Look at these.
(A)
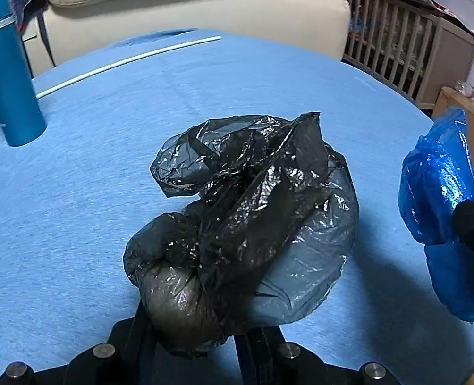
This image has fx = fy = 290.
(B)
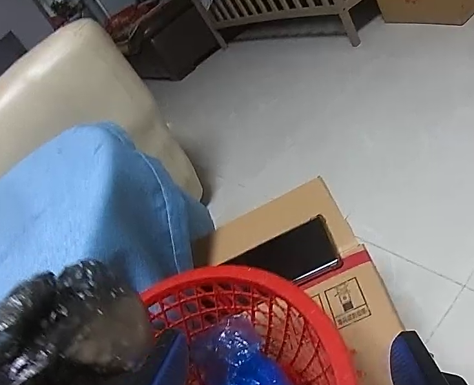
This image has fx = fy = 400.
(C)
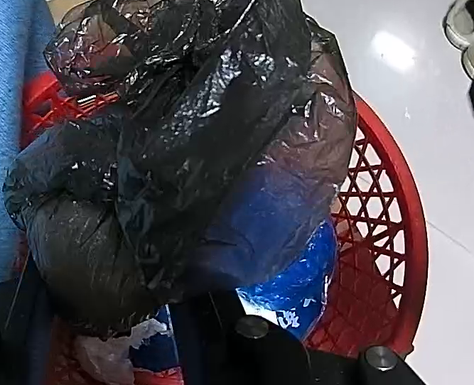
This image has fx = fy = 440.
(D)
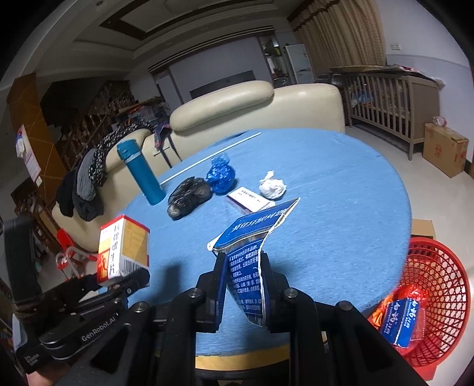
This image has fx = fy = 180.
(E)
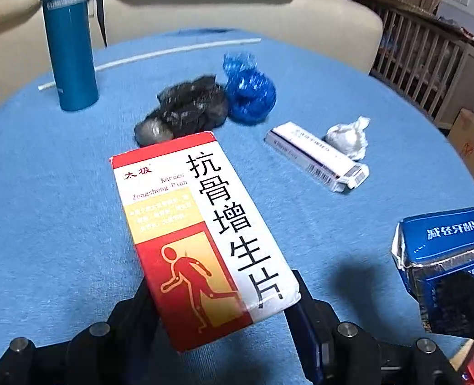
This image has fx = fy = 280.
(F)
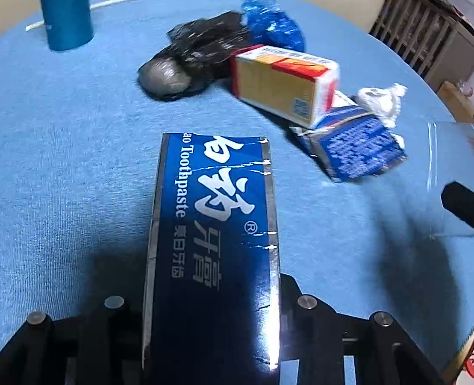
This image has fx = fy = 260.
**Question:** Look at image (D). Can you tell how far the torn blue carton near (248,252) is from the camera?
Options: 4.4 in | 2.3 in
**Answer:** 4.4 in

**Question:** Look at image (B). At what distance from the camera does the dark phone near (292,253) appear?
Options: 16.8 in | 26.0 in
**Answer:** 16.8 in

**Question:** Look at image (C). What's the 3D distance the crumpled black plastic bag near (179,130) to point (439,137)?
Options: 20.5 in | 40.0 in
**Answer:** 40.0 in

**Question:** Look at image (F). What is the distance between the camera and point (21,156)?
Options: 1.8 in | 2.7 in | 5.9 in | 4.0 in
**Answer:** 5.9 in

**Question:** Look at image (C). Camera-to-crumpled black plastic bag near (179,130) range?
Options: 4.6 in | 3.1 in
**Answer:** 3.1 in

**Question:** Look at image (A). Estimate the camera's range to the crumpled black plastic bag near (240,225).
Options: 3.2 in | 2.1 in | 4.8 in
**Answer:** 3.2 in

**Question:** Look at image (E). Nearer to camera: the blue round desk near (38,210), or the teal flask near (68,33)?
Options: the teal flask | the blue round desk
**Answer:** the blue round desk

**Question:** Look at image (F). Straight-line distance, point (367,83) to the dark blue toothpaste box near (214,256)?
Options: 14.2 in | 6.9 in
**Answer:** 14.2 in

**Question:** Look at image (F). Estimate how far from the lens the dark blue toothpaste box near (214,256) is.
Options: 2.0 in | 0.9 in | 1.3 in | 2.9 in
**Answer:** 2.9 in

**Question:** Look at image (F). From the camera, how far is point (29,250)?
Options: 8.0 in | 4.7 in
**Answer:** 4.7 in

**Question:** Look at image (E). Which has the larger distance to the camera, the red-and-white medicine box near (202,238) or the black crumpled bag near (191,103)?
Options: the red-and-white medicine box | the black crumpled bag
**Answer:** the black crumpled bag

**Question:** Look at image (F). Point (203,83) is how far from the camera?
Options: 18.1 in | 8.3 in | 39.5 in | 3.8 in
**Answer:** 8.3 in

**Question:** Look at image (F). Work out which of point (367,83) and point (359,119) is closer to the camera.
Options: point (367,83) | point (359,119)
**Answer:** point (359,119)

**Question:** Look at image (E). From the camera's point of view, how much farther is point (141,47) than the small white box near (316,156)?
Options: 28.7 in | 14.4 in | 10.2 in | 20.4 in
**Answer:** 10.2 in

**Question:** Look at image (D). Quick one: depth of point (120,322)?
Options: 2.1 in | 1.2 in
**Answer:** 2.1 in

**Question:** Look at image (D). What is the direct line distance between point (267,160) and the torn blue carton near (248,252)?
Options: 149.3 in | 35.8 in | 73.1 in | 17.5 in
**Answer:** 17.5 in

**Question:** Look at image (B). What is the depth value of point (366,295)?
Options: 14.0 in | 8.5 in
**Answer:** 14.0 in

